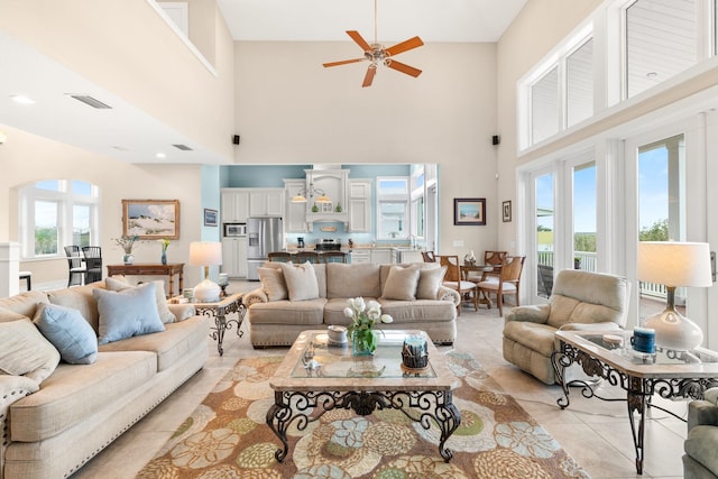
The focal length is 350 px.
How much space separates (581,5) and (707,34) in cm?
177

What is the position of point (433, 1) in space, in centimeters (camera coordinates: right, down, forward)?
(117, -372, 545)

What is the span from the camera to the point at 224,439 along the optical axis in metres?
2.11

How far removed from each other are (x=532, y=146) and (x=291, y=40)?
4.54 m

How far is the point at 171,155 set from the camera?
573 cm

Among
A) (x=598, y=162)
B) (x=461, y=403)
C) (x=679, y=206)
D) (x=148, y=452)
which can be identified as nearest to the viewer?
(x=148, y=452)

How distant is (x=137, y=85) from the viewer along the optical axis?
3.67 metres

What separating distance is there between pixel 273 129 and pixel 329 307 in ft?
13.1

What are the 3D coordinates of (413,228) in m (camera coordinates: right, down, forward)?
(1.39, -0.29, 8.88)

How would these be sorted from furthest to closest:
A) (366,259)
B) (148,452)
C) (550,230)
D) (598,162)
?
(366,259) → (550,230) → (598,162) → (148,452)

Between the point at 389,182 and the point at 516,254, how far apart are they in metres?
4.16

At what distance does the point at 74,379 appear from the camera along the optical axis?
182cm

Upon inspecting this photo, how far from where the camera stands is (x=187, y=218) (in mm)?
6277

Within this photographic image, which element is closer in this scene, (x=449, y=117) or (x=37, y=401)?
(x=37, y=401)

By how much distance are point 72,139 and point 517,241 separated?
6.75m

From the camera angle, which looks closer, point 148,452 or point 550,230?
point 148,452

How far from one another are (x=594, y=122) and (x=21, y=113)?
20.5 feet

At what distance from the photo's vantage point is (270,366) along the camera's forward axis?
10.8 feet

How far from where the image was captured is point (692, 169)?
9.39 feet

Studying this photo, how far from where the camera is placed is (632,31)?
11.6 ft

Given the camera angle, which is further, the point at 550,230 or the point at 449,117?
the point at 449,117

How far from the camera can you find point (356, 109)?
20.9ft

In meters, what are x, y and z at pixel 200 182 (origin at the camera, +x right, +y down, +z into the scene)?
(-2.87, -1.04, 6.30)
